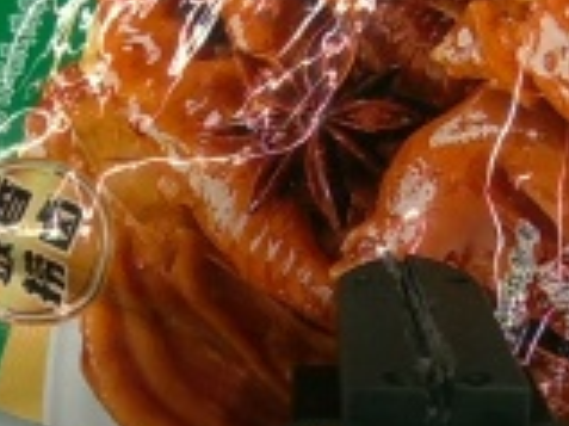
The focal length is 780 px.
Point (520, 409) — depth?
Roughly 7.2 centimeters.
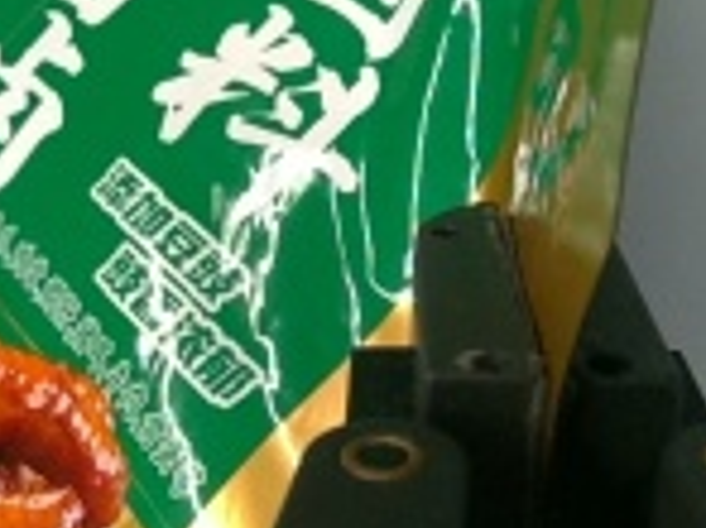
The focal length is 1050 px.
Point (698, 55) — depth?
Roughly 12.3 centimeters.
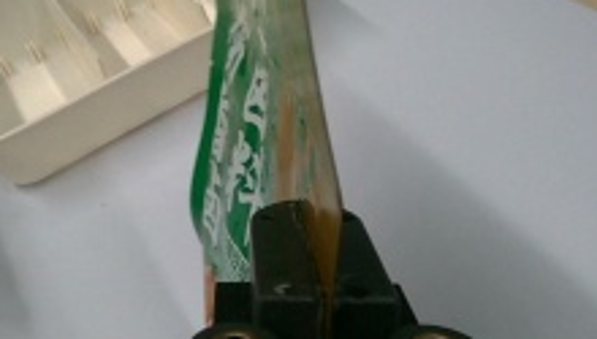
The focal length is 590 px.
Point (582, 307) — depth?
Roughly 27.0 centimeters.
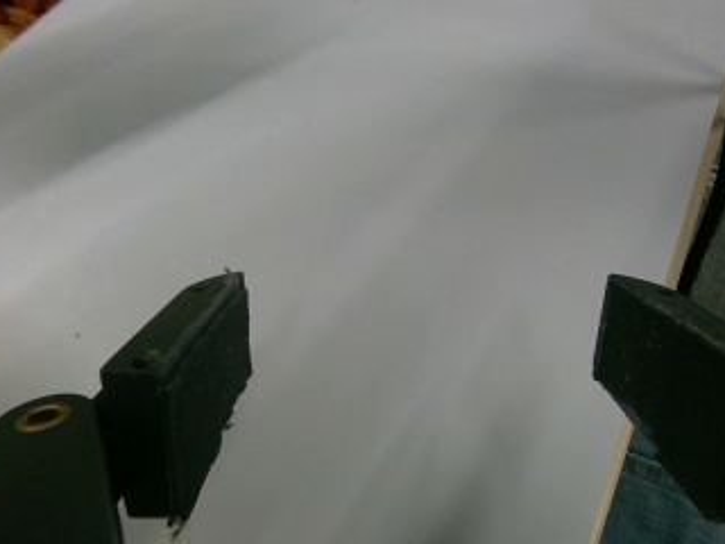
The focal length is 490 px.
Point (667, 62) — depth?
Roughly 28.3 centimeters.
